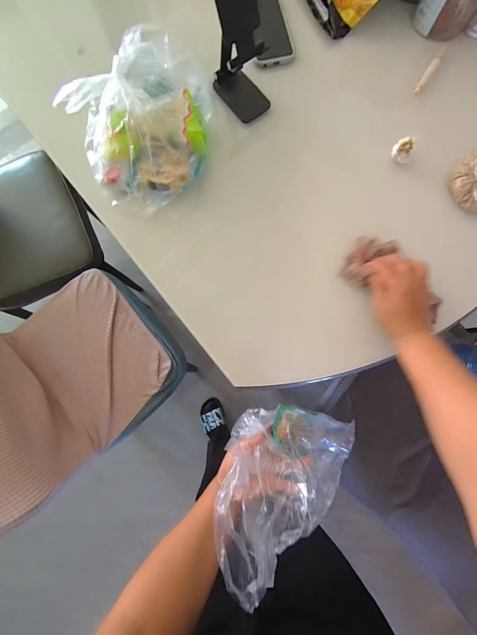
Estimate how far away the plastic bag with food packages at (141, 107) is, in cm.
41.9
